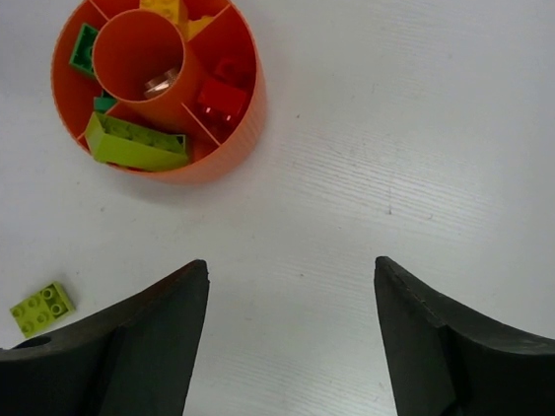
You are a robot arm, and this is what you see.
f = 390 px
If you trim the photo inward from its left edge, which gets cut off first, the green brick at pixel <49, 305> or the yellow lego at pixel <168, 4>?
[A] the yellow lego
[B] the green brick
B
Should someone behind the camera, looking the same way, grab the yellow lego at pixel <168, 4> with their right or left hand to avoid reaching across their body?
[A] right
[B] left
B
